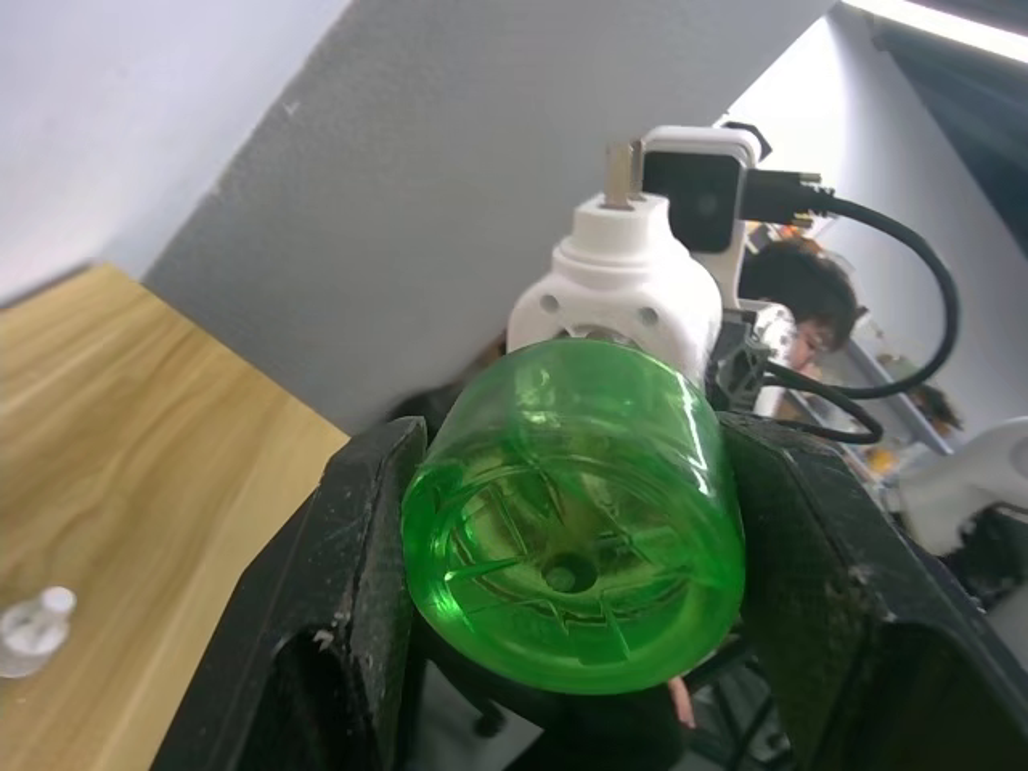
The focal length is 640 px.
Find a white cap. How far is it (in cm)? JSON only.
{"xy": [34, 625], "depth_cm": 27.1}
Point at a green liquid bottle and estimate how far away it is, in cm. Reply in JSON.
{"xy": [572, 530], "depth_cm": 8.1}
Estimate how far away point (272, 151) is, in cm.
67.7
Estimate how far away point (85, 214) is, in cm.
45.9
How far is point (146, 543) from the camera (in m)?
0.363
